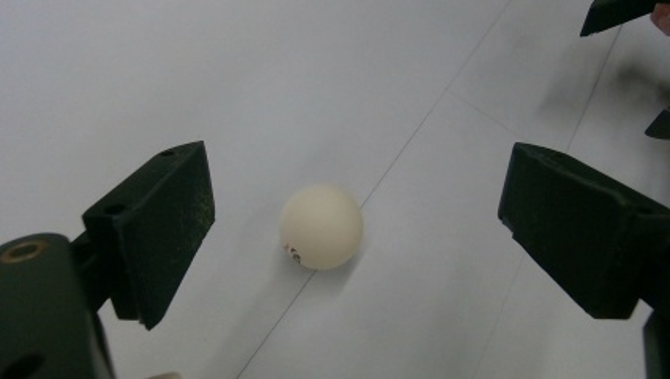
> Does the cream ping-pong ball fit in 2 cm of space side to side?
No.
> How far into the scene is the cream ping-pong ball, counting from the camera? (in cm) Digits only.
14.8
